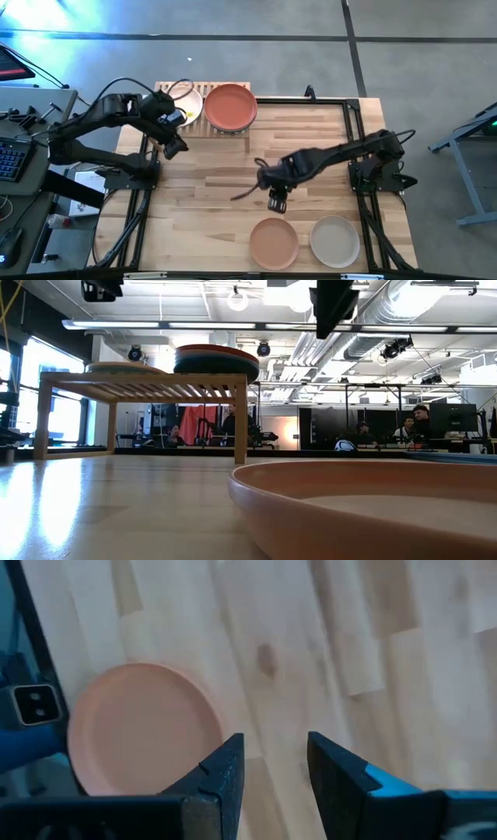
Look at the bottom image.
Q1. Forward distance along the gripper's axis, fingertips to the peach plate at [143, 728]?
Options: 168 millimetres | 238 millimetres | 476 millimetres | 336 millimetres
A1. 168 millimetres

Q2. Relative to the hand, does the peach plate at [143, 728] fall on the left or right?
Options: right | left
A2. left

